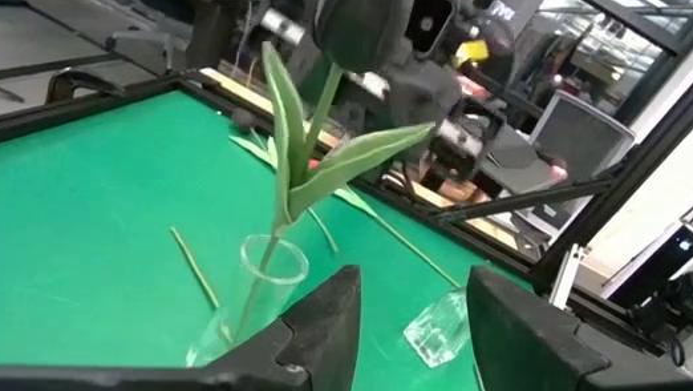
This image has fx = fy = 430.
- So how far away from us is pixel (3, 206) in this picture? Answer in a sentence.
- Pixel (3, 206) appears at a camera distance of 40.2 centimetres.
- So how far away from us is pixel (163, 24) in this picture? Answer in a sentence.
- Pixel (163, 24) appears at a camera distance of 318.6 centimetres.
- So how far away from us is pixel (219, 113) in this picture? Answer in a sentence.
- Pixel (219, 113) appears at a camera distance of 75.3 centimetres.
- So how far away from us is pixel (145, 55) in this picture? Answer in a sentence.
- Pixel (145, 55) appears at a camera distance of 299.9 centimetres.
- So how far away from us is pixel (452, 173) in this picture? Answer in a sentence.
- Pixel (452, 173) appears at a camera distance of 31.4 centimetres.
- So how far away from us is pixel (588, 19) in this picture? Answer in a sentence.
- Pixel (588, 19) appears at a camera distance of 322.8 centimetres.
